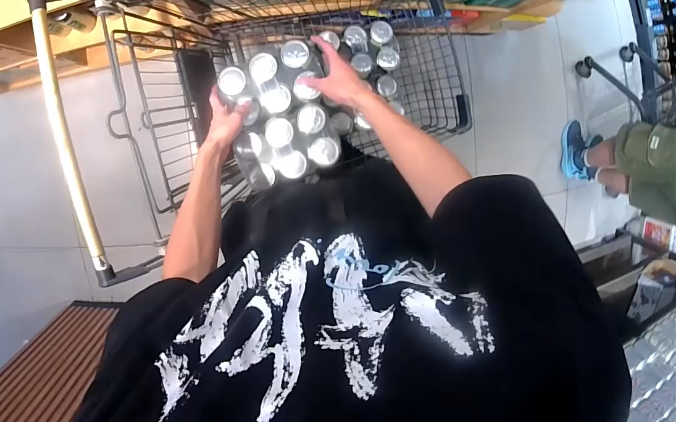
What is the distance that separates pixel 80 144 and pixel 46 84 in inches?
35.19

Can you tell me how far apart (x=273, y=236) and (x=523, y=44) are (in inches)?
59.02

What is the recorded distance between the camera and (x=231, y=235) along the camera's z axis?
0.55 meters

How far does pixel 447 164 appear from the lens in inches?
17.42

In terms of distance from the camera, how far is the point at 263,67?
66.2 centimetres

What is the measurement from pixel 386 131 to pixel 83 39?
0.95 metres

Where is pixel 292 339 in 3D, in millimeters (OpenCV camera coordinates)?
(-34, 109, 306)

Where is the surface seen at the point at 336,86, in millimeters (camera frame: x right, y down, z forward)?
(1, -201, 593)

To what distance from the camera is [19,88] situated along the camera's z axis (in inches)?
40.61

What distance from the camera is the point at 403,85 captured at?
98.0cm

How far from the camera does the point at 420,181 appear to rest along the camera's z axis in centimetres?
45.9

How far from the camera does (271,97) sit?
0.67 m

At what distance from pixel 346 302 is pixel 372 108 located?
29.2 cm

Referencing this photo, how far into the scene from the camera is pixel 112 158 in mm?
1259

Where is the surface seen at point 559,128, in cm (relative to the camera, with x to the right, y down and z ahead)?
(105.8, -33.4, 152.3)

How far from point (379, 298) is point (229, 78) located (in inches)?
20.09

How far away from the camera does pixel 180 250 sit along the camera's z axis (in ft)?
1.47
